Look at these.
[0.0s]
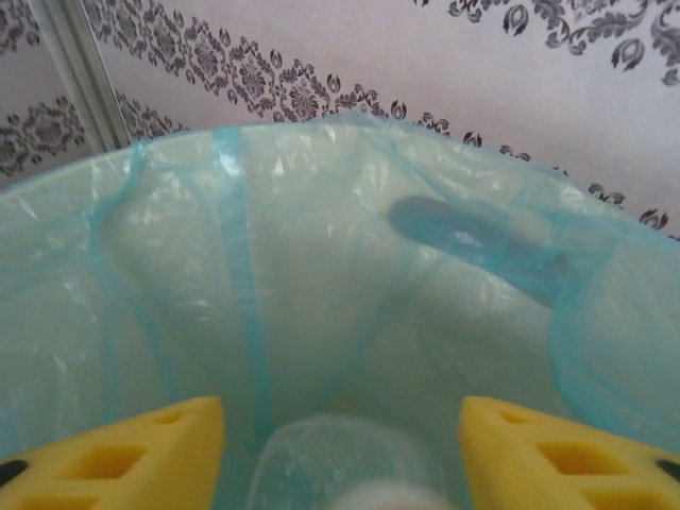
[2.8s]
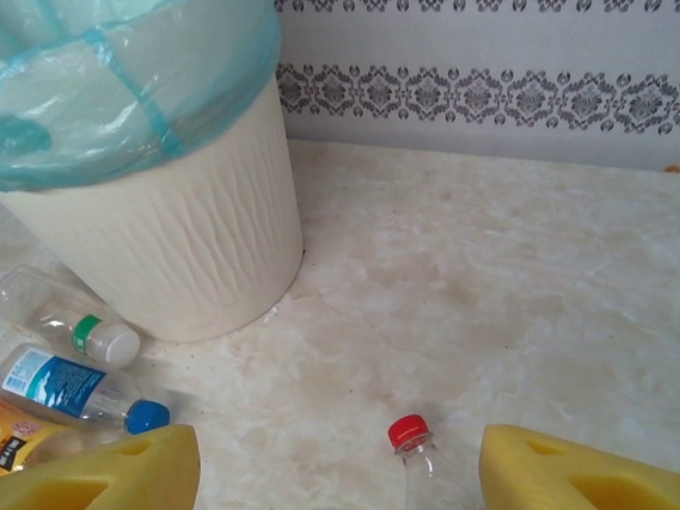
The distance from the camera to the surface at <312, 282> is 498 mm.
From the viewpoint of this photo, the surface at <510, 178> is 566 mm away.
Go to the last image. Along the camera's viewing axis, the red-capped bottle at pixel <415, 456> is 356 mm out.
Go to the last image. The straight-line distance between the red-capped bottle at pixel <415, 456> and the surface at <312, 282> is 209 mm.
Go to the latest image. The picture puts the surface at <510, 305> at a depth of 453 mm.
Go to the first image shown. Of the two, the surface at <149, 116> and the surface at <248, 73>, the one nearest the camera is the surface at <248, 73>.
